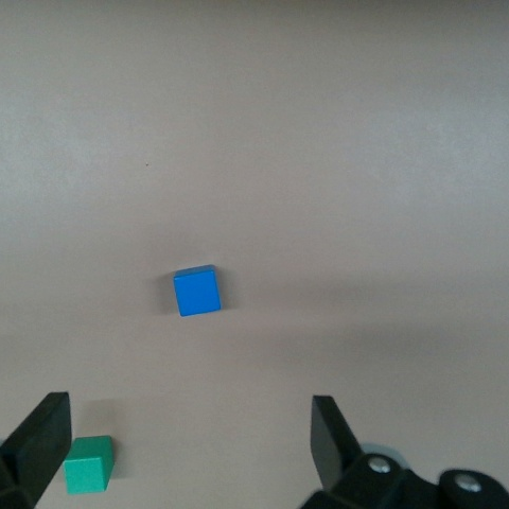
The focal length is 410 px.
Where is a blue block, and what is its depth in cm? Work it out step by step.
Position in the image: (196, 291)
Opposite edges: (193, 268), (201, 313)
Apparent size = sqrt((201 - 193)^2 + (313 - 268)^2) = 46 px
Real size ≈ 5.5 cm
Distance = focal length * real size / apparent size = 410 * 5.5 / 46 = 49.0 cm
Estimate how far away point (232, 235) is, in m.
0.534
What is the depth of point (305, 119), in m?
0.518
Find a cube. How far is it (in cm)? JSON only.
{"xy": [88, 463], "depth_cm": 51.8}
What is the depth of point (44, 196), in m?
0.514
